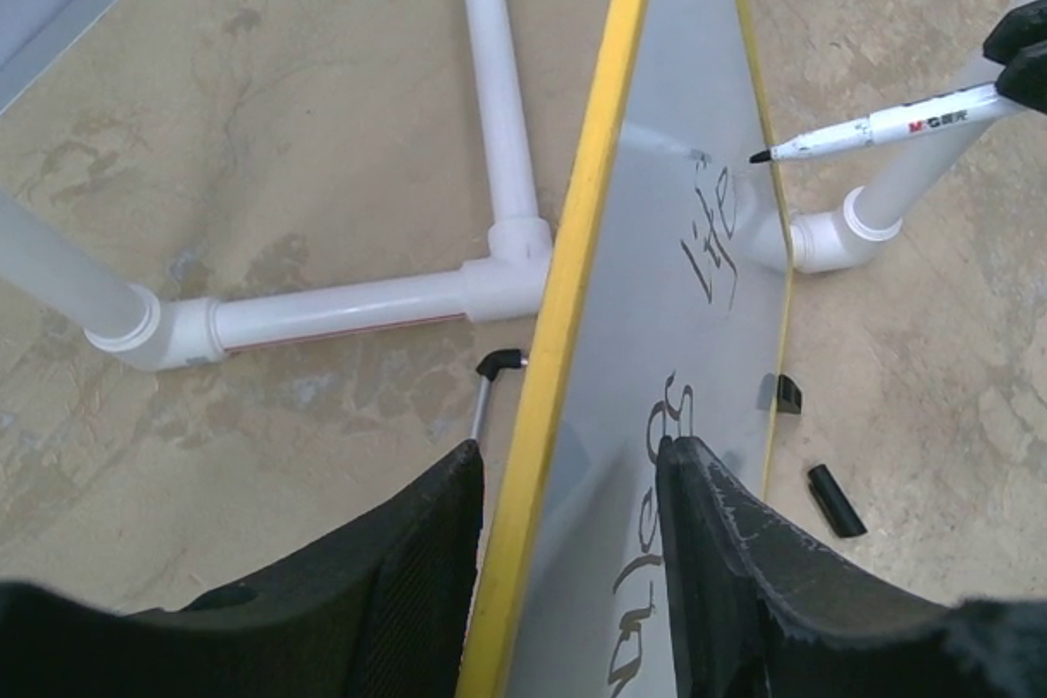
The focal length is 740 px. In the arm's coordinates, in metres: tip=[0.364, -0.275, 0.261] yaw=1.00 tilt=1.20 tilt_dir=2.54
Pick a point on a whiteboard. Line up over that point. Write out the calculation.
Whiteboard: pixel (679, 336)
Going straight down, the gripper lands at: (583, 450)
Offset right in the picture: about 0.025 m
Offset up in the picture: about 0.035 m
Picture right, in the arm's axes = (cos(yaw), sin(yaw)) = (cos(1.00), sin(1.00)) = (0.540, 0.841)
Picture up, in the arm's axes = (-sin(yaw), cos(yaw)) = (-0.841, 0.540)
Move = offset right * picture right + offset up * picture up = 0.025 * (0.540, 0.841) + 0.035 * (-0.841, 0.540) = (-0.016, 0.040) m
New position = tip + move = (0.364, -0.275) + (-0.016, 0.040) = (0.348, -0.235) m
Distance to move = sqrt((-0.016)^2 + 0.040^2) = 0.043 m
Lined up to begin with (within 0.02 m)? 0.043 >= 0.02, so no
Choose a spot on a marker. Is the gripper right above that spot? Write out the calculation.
Marker: pixel (968, 107)
Going straight down, the gripper lands at: (583, 450)
Offset right in the picture: about 0.103 m
Offset up in the picture: about 0.097 m
Picture right, in the arm's axes = (cos(yaw), sin(yaw)) = (cos(1.00), sin(1.00)) = (0.540, 0.841)
Picture up, in the arm's axes = (-sin(yaw), cos(yaw)) = (-0.841, 0.540)
Move = offset right * picture right + offset up * picture up = 0.103 * (0.540, 0.841) + 0.097 * (-0.841, 0.540) = (-0.026, 0.139) m
New position = tip + move = (0.364, -0.275) + (-0.026, 0.139) = (0.338, -0.136) m
Distance to move = sqrt((-0.026)^2 + 0.139^2) = 0.141 m
Lined up (within 0.02 m)? 0.141 >= 0.02, so no
